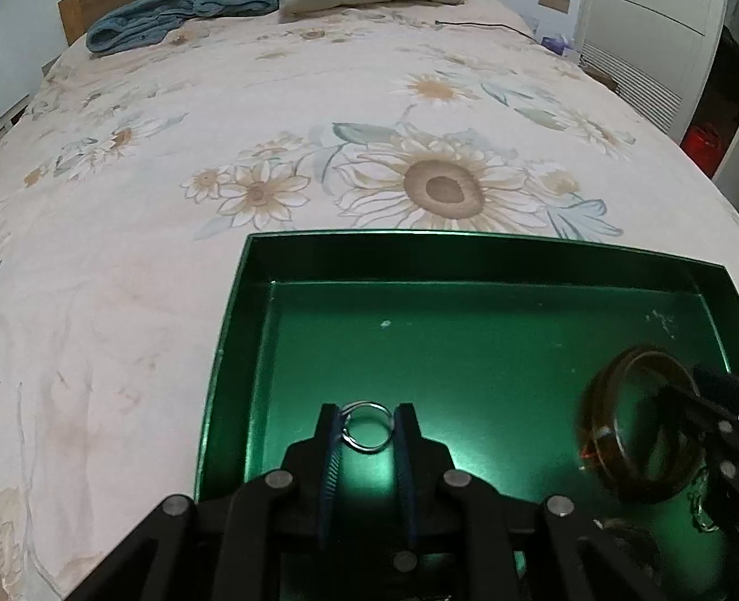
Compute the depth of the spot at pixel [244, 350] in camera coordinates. 12.8 centimeters
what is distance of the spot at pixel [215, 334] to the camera 14.5 centimeters
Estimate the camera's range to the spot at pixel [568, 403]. 12.7 centimeters
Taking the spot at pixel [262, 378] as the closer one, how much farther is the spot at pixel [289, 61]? 27.2 centimeters
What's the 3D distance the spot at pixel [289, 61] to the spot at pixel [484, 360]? 49.4 centimeters
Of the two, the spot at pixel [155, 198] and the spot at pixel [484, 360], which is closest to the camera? The spot at pixel [484, 360]
